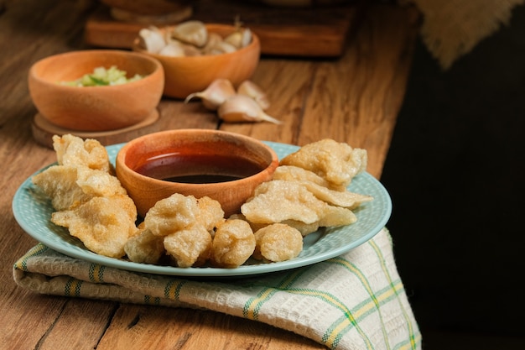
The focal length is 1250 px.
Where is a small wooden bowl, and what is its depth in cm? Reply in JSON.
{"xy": [194, 164], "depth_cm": 81.3}
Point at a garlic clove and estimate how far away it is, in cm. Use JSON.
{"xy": [243, 110], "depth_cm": 103.9}
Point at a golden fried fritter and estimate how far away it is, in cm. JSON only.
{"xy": [101, 223], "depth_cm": 72.8}
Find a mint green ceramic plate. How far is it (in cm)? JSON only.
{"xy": [311, 253], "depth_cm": 73.3}
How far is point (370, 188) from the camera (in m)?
0.811
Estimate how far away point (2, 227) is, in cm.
82.2
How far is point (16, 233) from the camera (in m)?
0.814
